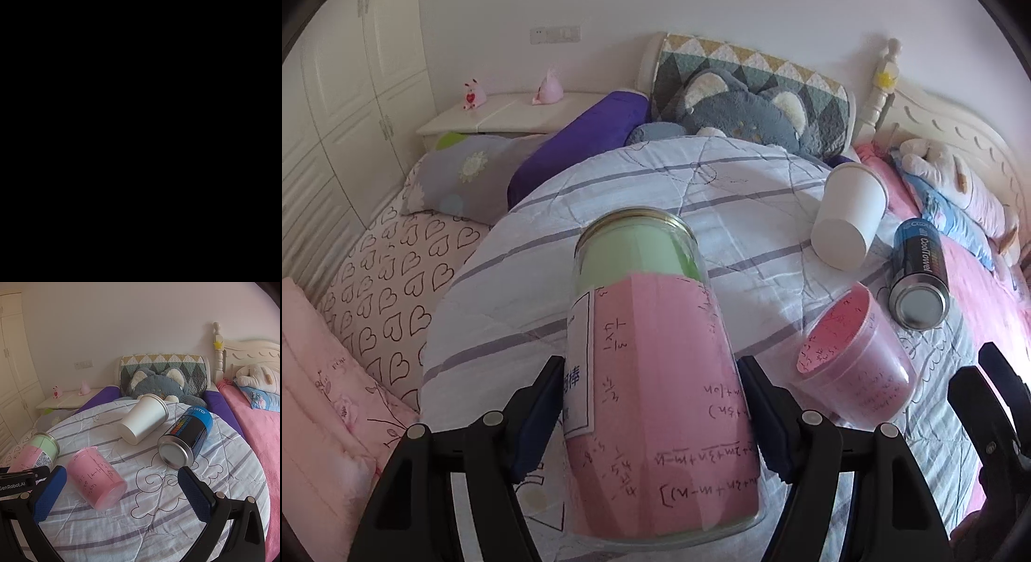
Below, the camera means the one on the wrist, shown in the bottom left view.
Operator: What's the overall length of the white paper cup at (143, 422)?
a) 10.9 cm
b) 6.1 cm
Robot: a)
Operator: Is the white paper cup at (143, 422) small enough across to fit a 4.3 cm opening?
a) No
b) Yes
Robot: a)
Operator: I want to know how far the white paper cup at (143, 422) is from the camera.
a) 40.4 cm
b) 117.9 cm
c) 69.1 cm
d) 23.7 cm
Robot: d)
Operator: From the camera's point of view, which is nearer: the pink plastic cup at (96, 478) or the white nightstand at (68, 400)?
a) the pink plastic cup
b) the white nightstand
Robot: a)
